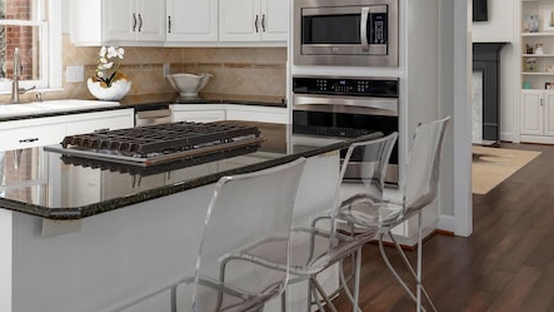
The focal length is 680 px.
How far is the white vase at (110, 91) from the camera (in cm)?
525.8
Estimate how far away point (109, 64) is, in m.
5.359
